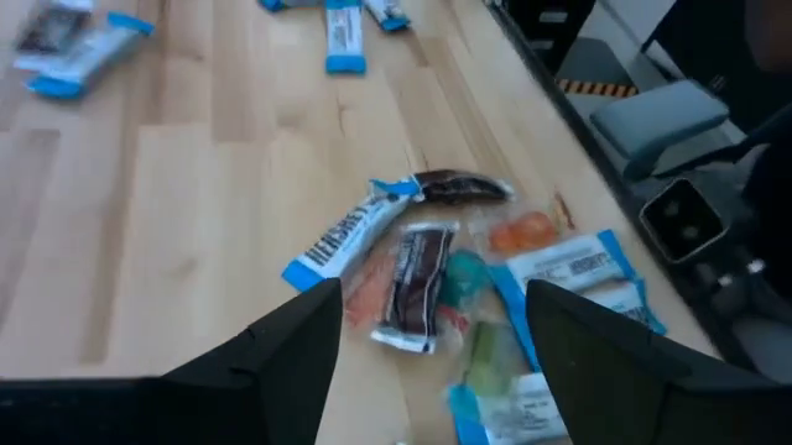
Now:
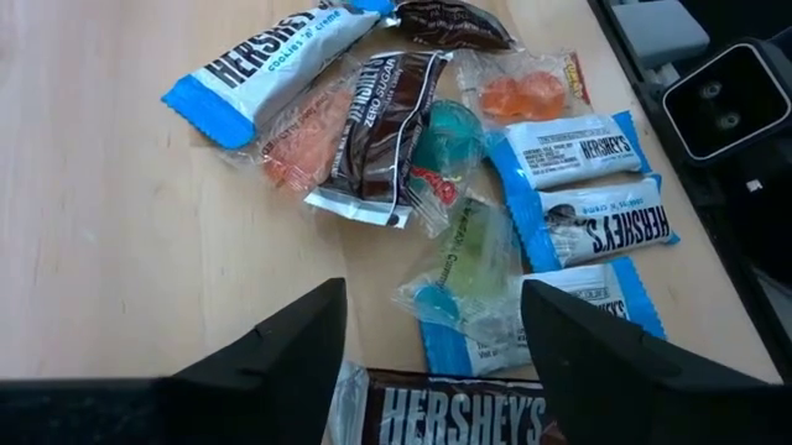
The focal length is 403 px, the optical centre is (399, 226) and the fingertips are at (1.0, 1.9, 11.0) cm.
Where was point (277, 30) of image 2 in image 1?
[346, 223]
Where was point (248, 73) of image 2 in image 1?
[330, 255]
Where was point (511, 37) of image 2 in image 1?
[506, 190]
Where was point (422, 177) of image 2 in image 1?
[444, 313]
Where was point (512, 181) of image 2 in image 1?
[514, 301]
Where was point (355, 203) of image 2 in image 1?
[402, 337]
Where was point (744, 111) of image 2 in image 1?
[698, 226]
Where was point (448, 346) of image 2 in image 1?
[473, 434]
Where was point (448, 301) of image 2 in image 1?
[469, 401]
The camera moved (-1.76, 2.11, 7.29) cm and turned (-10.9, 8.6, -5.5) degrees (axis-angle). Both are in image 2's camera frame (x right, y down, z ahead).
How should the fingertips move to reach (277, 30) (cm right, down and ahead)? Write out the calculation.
In image 1: (346, 223)
Lens distortion: small
Corrected for the turn = (346, 223) rotated by (10.9, -8.6, 5.5) degrees = (285, 135)
Parallax in y = 135 - 30 = 105 px
Pixels from centre = 135 - 226 = -91 px
Depth = (focal length * move down - pixels from centre * move ahead) / parallax = (403 * 2.11 - (-91) * 7.29) / 105 = (850.33 - (-663.39)) / 105 = 1513.72 / 105 = 14.4 cm
Right of the camera = (x - centre x) * depth / focal length = (277 - 399) * 14.4 / 403 = -4.4 cm
Down from the camera = (y - centre y) * depth / focal length = (30 - 226) * 14.4 / 403 = -7.0 cm
Offset = (right, down, depth) - fingertips = (-4.4, -7.0, 14.4) - (1.0, 1.9, 11.0) = (-5.4, -8.9, 3.4) cm
Between the fingers? no
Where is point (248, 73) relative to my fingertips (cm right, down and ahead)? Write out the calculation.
In image 1: (330, 255)
Lens distortion: small
Corrected for the turn = (330, 255) rotated by (10.9, -8.6, 5.5) degrees = (266, 168)
Parallax in y = 168 - 73 = 95 px
Pixels from centre = 168 - 226 = -58 px
Depth = (focal length * move down - pixels from centre * move ahead) / parallax = (403 * 2.11 - (-58) * 7.29) / 95 = (850.33 - (-422.82)) / 95 = 1273.15 / 95 = 13.4 cm
Right of the camera = (x - centre x) * depth / focal length = (248 - 399) * 13.4 / 403 = -5.0 cm
Down from the camera = (y - centre y) * depth / focal length = (73 - 226) * 13.4 / 403 = -5.1 cm
Offset = (right, down, depth) - fingertips = (-5.0, -5.1, 13.4) - (1.0, 1.9, 11.0) = (-6.0, -7.0, 2.4) cm
Between the fingers? no
